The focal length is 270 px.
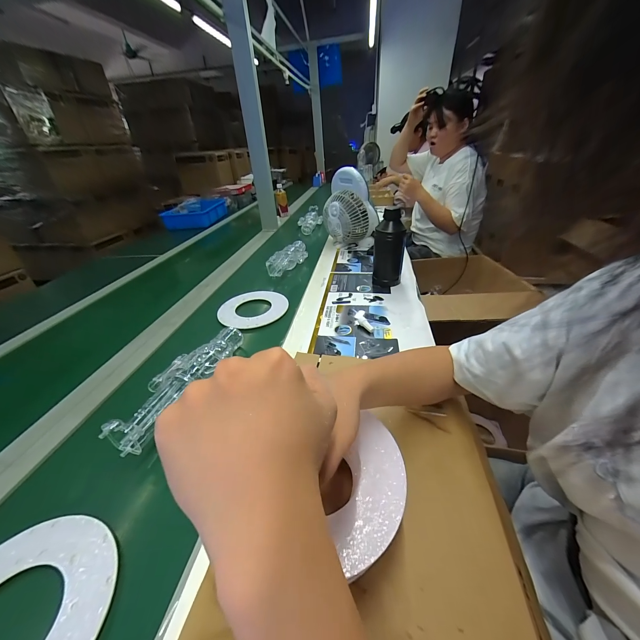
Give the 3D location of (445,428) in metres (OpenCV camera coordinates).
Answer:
(0.194, 0.168, 0.418)

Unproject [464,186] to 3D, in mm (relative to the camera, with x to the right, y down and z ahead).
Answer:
(622, -577, 1164)

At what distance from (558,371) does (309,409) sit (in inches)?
11.43

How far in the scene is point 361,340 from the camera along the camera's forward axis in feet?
2.04

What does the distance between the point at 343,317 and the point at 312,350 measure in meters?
0.14

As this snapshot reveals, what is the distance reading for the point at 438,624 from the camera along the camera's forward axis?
0.25m

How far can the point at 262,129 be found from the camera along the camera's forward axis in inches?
60.37

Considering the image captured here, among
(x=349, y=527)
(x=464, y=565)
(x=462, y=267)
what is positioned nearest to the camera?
(x=349, y=527)

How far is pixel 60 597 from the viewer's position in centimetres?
28.5

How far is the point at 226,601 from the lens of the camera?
0.12 m

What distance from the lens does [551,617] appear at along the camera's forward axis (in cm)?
32.2

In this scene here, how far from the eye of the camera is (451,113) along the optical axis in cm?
113.1

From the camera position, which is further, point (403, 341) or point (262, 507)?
point (403, 341)

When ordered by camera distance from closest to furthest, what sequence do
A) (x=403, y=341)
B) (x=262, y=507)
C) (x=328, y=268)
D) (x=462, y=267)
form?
1. (x=262, y=507)
2. (x=403, y=341)
3. (x=328, y=268)
4. (x=462, y=267)

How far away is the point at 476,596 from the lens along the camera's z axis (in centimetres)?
26.7

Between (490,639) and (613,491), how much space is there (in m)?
0.17

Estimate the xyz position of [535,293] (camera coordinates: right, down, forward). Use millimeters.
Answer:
(761, -95, 951)

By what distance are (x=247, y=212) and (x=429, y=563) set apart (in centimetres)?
230.4

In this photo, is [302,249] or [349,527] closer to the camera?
[349,527]

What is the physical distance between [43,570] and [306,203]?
2.06 metres

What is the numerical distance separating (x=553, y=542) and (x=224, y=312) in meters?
0.78

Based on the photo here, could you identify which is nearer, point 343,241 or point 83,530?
point 83,530

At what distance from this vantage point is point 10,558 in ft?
1.02
